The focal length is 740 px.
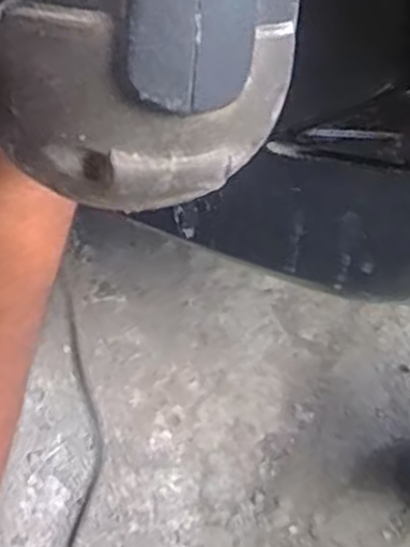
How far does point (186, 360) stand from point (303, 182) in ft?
1.188

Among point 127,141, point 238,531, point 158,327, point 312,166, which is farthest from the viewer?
point 158,327

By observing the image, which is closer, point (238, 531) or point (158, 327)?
point (238, 531)

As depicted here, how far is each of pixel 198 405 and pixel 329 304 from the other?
0.505ft

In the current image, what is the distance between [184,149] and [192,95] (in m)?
0.015

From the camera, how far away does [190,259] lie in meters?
0.746

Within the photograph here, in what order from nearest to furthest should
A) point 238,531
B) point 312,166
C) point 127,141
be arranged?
1. point 127,141
2. point 312,166
3. point 238,531

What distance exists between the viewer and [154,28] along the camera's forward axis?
0.114 metres

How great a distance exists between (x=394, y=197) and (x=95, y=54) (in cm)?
26.0

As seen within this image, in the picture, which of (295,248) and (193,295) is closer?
(295,248)

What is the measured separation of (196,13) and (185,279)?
628mm

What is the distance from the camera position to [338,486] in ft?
2.089

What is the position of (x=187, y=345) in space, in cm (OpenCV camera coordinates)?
(-1.4, 6.6, 71.4)

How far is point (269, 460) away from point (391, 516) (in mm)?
112

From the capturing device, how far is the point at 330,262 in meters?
0.395

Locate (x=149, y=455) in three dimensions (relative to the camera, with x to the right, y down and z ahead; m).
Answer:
(-0.046, 0.157, 0.676)

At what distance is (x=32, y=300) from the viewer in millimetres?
265

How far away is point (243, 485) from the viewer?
2.144 ft

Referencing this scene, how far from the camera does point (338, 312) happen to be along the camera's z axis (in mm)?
710

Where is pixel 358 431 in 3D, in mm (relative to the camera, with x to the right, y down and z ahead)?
(136, 139, 655)

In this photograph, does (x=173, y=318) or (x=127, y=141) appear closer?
(x=127, y=141)

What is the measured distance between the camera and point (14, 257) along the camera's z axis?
0.245 m

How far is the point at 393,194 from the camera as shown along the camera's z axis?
1.162 ft
